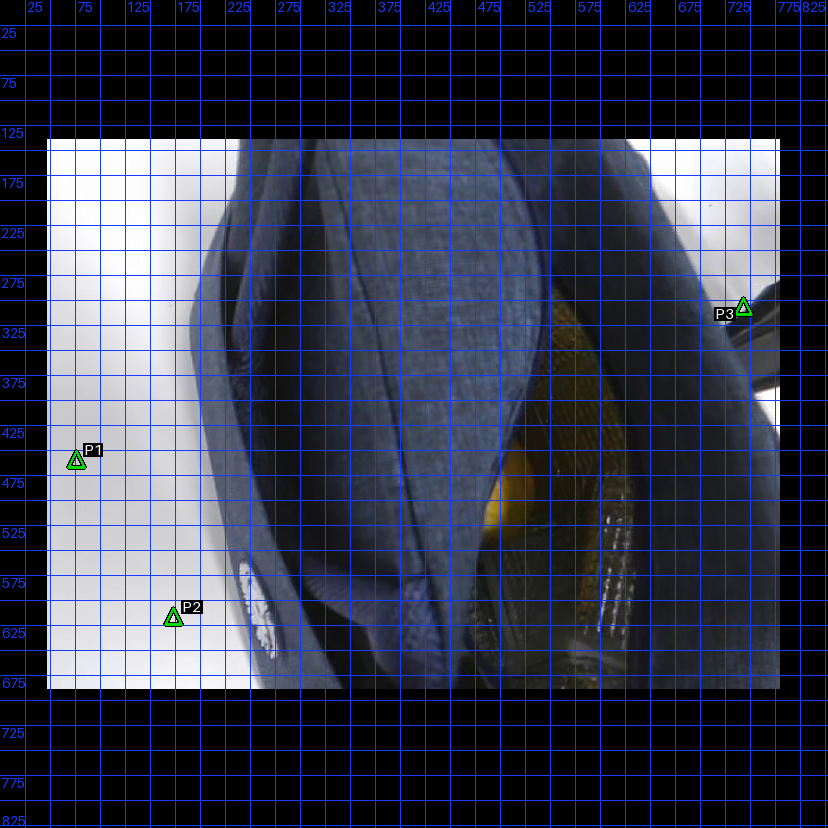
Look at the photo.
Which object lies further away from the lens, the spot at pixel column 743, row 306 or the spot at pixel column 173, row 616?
spot at pixel column 743, row 306
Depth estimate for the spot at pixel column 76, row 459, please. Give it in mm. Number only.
273
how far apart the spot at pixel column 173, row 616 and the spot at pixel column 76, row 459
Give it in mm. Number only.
88
